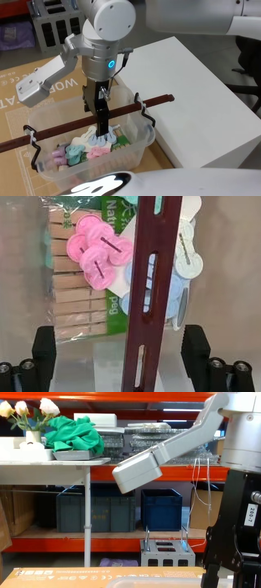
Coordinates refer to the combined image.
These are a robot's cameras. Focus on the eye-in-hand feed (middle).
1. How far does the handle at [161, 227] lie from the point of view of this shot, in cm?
15.4 cm
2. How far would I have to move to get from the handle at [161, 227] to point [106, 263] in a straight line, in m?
0.134 m
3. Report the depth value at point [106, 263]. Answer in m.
0.283 m
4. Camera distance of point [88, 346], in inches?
13.5 in
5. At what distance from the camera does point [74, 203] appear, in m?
0.278 m
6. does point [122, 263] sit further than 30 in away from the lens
No
